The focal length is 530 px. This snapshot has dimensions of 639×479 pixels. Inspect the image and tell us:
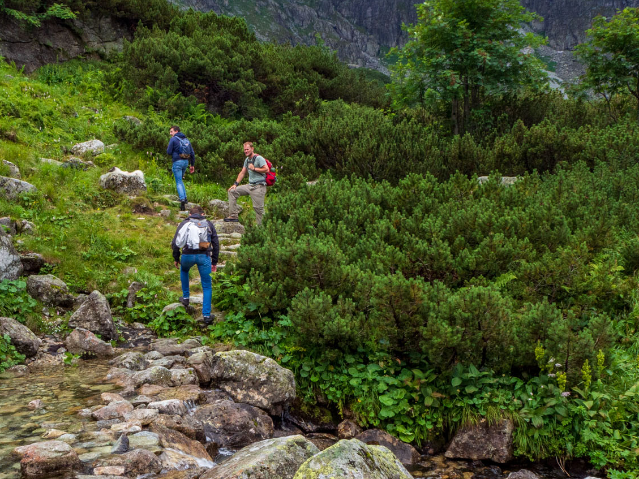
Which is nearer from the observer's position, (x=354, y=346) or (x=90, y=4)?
(x=354, y=346)

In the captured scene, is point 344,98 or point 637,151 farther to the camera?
point 344,98

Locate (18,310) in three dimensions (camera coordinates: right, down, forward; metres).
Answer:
(-4.34, 1.02, 7.22)

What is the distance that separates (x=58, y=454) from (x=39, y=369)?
2889 millimetres

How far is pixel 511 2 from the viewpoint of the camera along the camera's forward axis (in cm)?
1589

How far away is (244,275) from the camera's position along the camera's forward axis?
8.13 m

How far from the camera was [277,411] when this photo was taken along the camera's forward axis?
587cm

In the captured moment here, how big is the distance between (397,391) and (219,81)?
53.5 ft

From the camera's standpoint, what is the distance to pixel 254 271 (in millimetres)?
7492

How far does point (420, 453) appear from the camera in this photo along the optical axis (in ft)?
18.6

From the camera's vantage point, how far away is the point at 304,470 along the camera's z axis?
3.06m

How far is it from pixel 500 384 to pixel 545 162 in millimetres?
9277

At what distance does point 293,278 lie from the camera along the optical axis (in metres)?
7.21

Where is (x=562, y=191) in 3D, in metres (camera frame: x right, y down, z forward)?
(4.35, -0.86, 10.11)

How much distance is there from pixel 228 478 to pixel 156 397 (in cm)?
213

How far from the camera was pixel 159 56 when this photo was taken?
19.0 metres

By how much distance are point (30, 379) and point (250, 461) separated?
365cm

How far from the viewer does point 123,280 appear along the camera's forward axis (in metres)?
8.79

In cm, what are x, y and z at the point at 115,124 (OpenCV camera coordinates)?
(-603, -339, 1504)

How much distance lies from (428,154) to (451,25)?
442cm

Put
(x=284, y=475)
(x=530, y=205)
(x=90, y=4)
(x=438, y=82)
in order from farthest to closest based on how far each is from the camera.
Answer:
1. (x=90, y=4)
2. (x=438, y=82)
3. (x=530, y=205)
4. (x=284, y=475)

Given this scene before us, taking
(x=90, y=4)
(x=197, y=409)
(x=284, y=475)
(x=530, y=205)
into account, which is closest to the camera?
(x=284, y=475)
